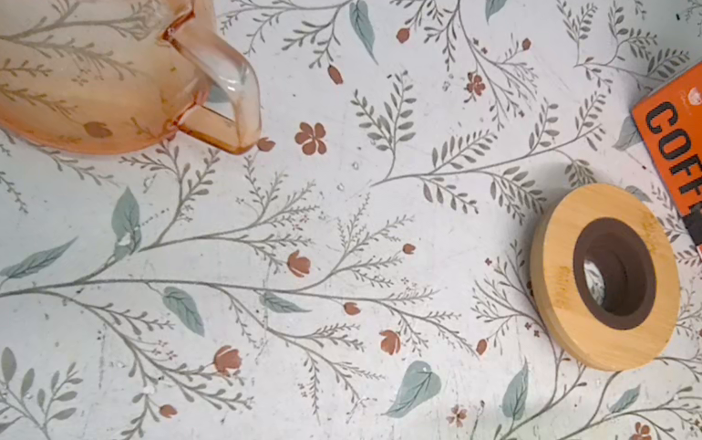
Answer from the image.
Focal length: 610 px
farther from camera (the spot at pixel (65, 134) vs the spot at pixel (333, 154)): The spot at pixel (333, 154)
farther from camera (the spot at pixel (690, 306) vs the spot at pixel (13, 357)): The spot at pixel (690, 306)
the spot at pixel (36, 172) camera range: 270 mm
